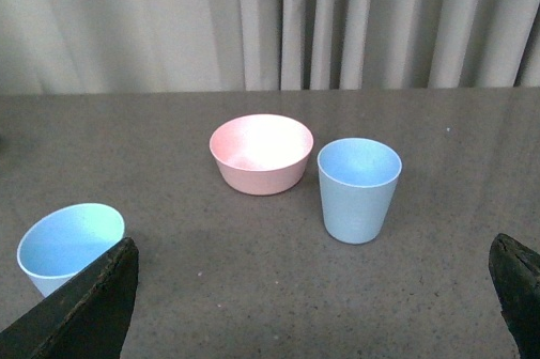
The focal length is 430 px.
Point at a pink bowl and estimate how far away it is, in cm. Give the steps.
Location: (261, 150)
Edges: (213, 154), (308, 154)
Size in pixels = 308 - 213 = 95 px
Physical size ≈ 11.3 cm
Distance from the camera = focal length · physical size / size in pixels = 430 · 11.3 / 95 = 51.1 cm
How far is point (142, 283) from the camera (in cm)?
38.6
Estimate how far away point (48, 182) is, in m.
0.520
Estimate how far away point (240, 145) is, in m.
0.548
